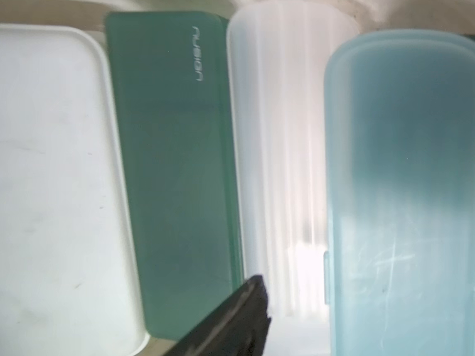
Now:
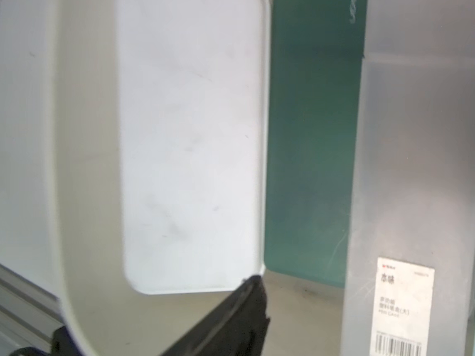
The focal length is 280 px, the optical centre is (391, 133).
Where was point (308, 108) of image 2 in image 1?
[168, 173]
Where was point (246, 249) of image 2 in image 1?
[123, 321]
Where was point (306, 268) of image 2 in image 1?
hidden
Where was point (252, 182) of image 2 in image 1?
[119, 252]
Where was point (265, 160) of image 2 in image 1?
[131, 228]
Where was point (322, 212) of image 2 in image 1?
[199, 277]
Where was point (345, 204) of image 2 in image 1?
[222, 268]
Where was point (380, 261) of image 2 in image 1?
hidden
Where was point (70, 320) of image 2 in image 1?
out of view
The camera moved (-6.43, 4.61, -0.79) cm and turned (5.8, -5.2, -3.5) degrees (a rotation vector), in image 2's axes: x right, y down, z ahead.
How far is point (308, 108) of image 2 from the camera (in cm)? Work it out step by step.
In image 1: (168, 173)
Lens distortion: small
With the camera's turn undone = (168, 173) rotated by (-5.8, 5.2, 3.5) degrees = (201, 186)
Disparity in x = 201 - 308 = -107 px
Pixels from centre = 201 - 391 = -190 px
Depth = (focal length * move right - pixels from centre * move ahead) / disparity = (280 * (-6.43) - (-190) * (-0.79)) / (-107) = (-1800.4 - 150.1) / (-107) = -1950.5 / (-107) = 18.2 cm
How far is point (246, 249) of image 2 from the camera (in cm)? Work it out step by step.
In image 1: (123, 321)
Lens distortion: small, but non-square pixels can throw off triangulation
Estimated depth: about 19.5 cm
